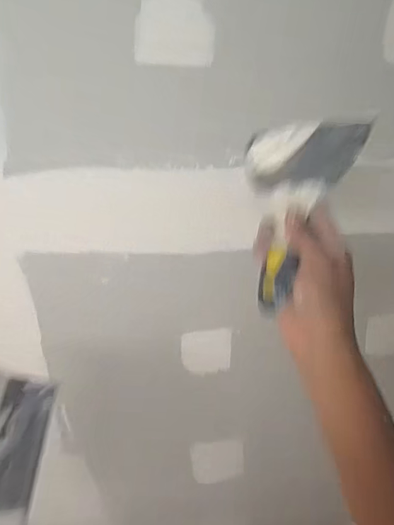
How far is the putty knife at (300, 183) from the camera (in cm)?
43.3
